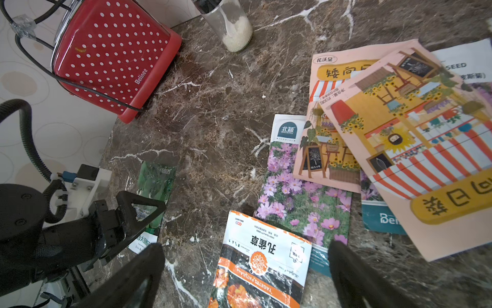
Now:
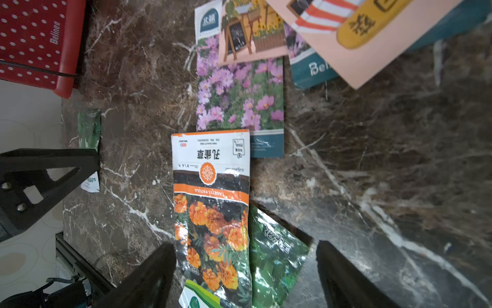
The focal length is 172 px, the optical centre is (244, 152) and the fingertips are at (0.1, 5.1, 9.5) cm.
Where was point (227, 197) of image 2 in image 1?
[274, 295]
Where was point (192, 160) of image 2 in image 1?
[244, 242]
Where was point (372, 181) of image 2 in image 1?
out of view
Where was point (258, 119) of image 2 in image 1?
[321, 236]
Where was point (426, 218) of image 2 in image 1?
out of view
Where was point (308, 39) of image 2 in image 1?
[383, 194]
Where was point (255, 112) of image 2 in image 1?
[319, 227]
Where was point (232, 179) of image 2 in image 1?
[283, 279]
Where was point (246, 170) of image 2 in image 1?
[301, 278]
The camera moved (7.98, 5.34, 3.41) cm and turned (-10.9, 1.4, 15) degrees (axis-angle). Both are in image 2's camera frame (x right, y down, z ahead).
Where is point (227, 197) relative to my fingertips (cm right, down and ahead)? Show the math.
Match in image 1: (274, 295)
Lens distortion: small
Corrected for the turn = (274, 295) rotated by (10.9, -1.4, -15) degrees = (294, 236)
Shift in x = 294 - 227 = 67 px
Pixels from centre = 294 - 244 = 50 px
Depth = (focal length × move right - pixels from centre × move ahead) / shift = (172 × 7.98 - 50 × 3.41) / 67 = (1372.56 - 170.5) / 67 = 1202.06 / 67 = 17.9 cm
Right of the camera ≈ -1.8 cm
Down from the camera ≈ 4.3 cm
From the fingertips = (right, down, depth) - fingertips = (-1.8, 4.3, 17.9) - (0.1, 5.1, 9.5) = (-1.9, -0.8, 8.4) cm
Between the fingers? no
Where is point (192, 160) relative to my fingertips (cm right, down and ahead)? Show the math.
Match in image 1: (244, 242)
Lens distortion: small
Corrected for the turn = (244, 242) rotated by (10.9, -1.4, -15) degrees = (257, 202)
Shift in x = 257 - 192 = 65 px
Pixels from centre = 257 - 244 = 13 px
Depth = (focal length × move right - pixels from centre × move ahead) / shift = (172 × 7.98 - 13 × 3.41) / 65 = (1372.56 - 44.33) / 65 = 1328.23 / 65 = 20.4 cm
Right of the camera ≈ -6.2 cm
Down from the camera ≈ 0.8 cm
From the fingertips = (right, down, depth) - fingertips = (-6.2, 0.8, 20.4) - (0.1, 5.1, 9.5) = (-6.3, -4.3, 10.9) cm
Between the fingers? no
